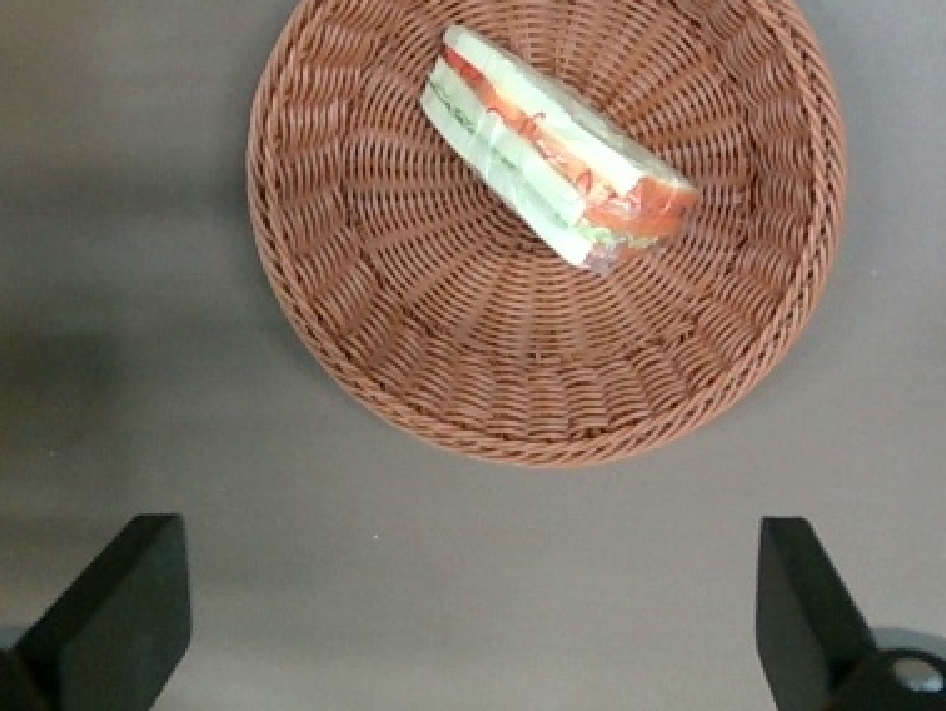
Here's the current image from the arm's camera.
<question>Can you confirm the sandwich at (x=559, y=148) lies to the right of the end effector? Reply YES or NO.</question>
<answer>YES</answer>
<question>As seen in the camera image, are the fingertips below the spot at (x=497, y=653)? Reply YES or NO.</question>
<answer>NO</answer>
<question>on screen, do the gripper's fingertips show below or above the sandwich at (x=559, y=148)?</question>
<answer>below</answer>
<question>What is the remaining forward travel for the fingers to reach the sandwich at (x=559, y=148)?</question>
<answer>0.265 m</answer>
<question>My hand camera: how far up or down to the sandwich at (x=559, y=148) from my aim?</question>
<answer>0.040 m up</answer>
